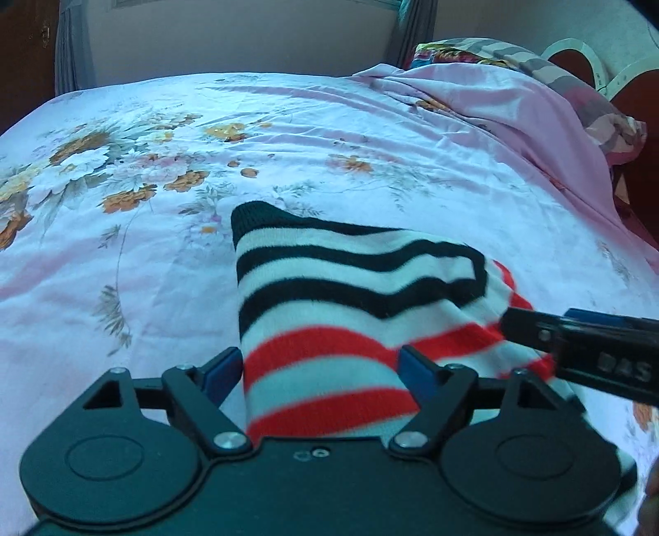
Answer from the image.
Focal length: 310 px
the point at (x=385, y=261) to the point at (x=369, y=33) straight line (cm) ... 172
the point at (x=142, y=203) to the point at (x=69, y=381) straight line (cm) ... 19
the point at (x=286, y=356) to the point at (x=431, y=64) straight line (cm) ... 92
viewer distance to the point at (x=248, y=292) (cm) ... 17
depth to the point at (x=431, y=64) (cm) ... 69
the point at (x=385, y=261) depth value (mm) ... 201
